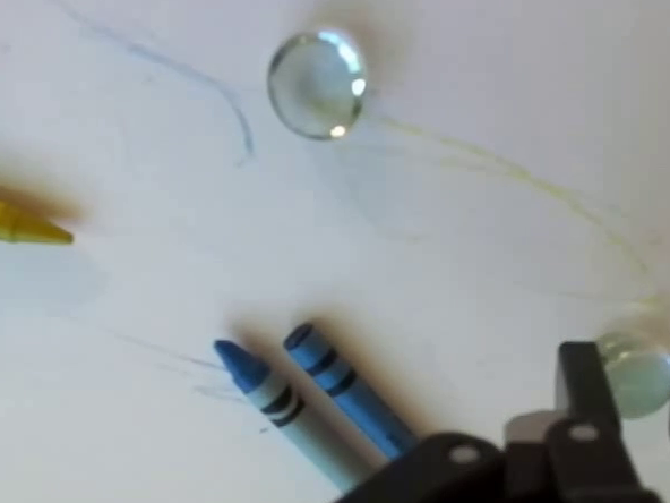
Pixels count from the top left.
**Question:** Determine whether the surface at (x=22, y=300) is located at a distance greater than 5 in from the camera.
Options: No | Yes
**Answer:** Yes

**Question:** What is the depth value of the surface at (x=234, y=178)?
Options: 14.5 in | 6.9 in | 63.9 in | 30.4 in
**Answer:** 6.9 in

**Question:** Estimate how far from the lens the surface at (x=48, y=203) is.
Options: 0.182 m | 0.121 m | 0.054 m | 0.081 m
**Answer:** 0.182 m

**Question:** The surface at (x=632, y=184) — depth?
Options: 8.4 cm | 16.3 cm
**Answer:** 16.3 cm

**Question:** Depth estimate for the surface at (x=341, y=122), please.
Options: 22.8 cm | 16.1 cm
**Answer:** 16.1 cm

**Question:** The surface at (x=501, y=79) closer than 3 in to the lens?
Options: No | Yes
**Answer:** No

